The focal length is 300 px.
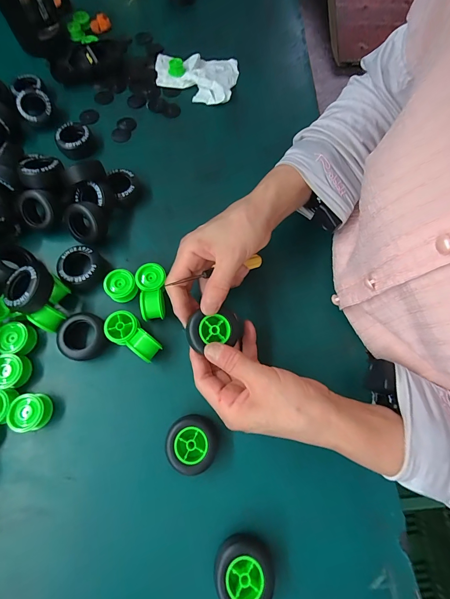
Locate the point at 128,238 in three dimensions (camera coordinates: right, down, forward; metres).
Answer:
(-0.123, -0.079, 0.373)

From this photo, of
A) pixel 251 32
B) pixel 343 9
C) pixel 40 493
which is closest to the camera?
pixel 40 493

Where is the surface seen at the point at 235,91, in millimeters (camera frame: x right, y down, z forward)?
(17, -325, 445)

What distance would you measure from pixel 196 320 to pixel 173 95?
0.374 meters

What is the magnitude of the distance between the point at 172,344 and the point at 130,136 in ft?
1.009

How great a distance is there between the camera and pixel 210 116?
0.434 metres

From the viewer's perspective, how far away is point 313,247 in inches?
14.55

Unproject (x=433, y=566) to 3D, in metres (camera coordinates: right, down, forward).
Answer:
(0.518, 0.660, 0.819)

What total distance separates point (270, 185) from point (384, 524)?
0.332 metres

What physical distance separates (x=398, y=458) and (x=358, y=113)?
0.324m

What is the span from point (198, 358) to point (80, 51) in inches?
19.25

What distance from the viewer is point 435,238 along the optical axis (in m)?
0.199

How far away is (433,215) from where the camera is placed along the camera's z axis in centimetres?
19.9

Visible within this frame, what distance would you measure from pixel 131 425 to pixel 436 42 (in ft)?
1.360

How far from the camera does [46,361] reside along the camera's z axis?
0.328 meters

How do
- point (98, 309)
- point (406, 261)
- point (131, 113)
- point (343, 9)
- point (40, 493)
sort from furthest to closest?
1. point (343, 9)
2. point (131, 113)
3. point (98, 309)
4. point (40, 493)
5. point (406, 261)

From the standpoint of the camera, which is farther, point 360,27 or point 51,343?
point 360,27

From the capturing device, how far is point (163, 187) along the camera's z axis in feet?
1.286

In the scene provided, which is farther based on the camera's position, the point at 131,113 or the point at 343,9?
the point at 343,9

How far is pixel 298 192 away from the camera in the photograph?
0.309 meters

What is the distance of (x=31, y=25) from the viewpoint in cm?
41.7

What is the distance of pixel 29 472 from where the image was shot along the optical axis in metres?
0.295
